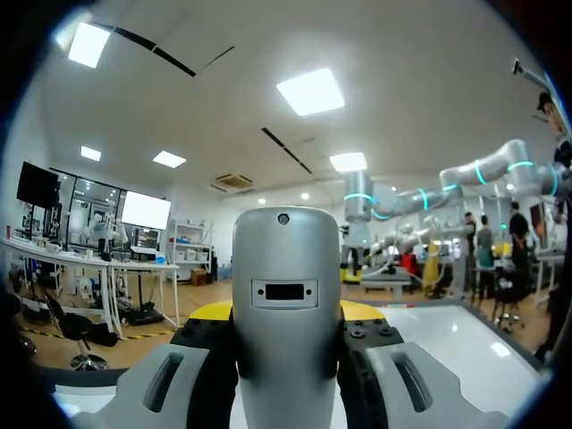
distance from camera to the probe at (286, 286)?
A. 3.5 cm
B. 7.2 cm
B.
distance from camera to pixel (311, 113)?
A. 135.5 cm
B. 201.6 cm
B.
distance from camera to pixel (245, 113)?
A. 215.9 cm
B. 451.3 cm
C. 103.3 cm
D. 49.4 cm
A.
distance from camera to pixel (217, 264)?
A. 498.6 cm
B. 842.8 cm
A.
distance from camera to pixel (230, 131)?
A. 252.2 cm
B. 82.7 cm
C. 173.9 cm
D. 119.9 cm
A.
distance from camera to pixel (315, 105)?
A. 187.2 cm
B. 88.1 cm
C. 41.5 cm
A.
